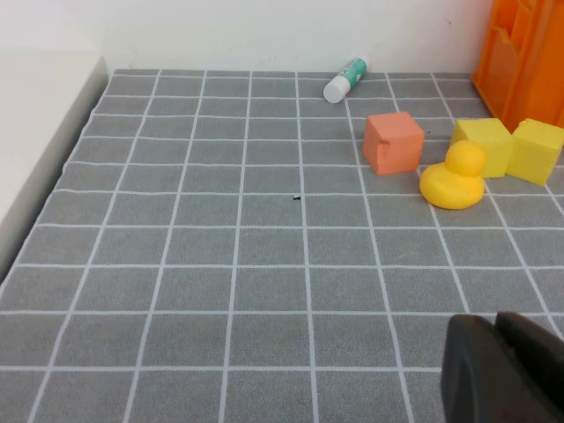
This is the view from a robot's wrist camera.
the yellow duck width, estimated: 1.7 in.
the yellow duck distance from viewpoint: 16.4 in.
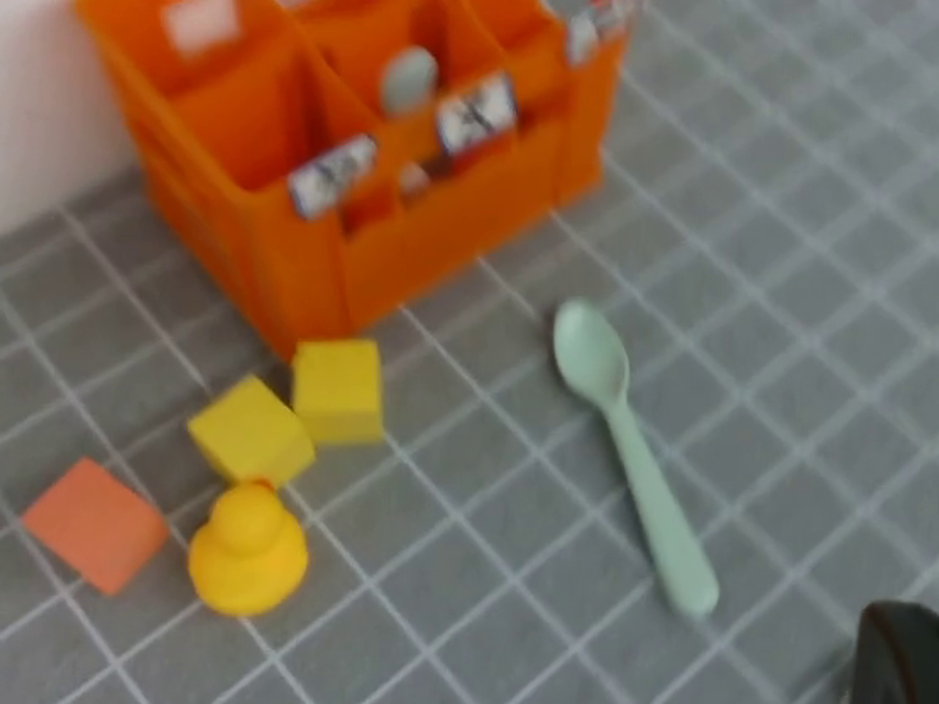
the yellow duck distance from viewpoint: 17.0 in.
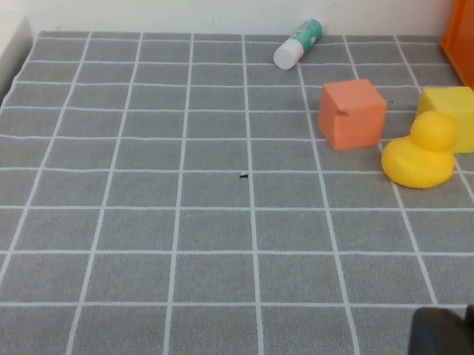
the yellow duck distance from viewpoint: 16.4 in.
